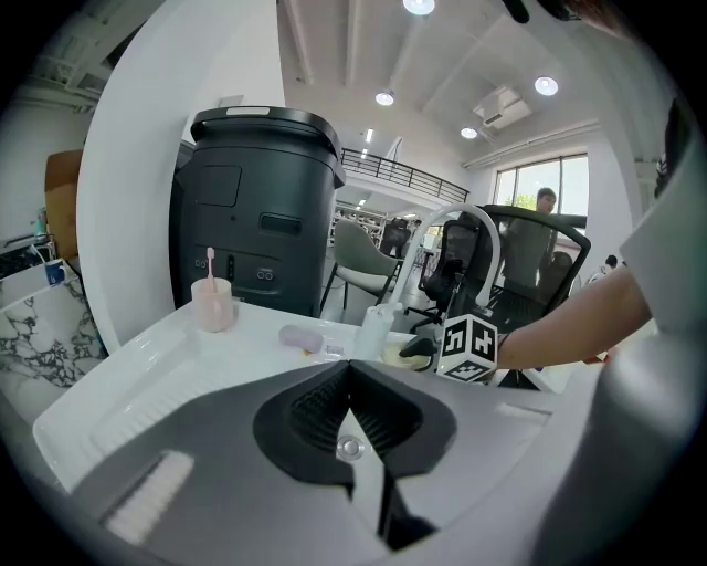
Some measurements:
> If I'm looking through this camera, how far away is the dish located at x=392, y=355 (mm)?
358 mm.
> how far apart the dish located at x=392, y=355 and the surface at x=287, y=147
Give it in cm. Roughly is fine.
62 cm.
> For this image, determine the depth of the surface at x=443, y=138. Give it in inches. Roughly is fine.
178 in.
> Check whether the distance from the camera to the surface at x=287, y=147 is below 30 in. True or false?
True.
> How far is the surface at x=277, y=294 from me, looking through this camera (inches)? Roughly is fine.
21 in.
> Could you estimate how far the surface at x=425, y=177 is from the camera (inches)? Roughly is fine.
206 in.
